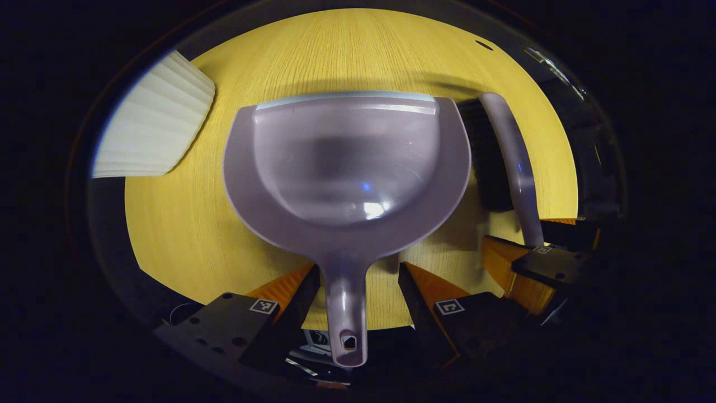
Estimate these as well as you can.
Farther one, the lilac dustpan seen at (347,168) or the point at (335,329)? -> lilac dustpan seen at (347,168)
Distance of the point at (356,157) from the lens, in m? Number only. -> 0.14
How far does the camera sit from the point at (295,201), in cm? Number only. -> 14
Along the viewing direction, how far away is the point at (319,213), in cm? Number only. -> 14
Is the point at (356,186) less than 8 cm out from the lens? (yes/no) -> no
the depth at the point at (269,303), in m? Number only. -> 0.07
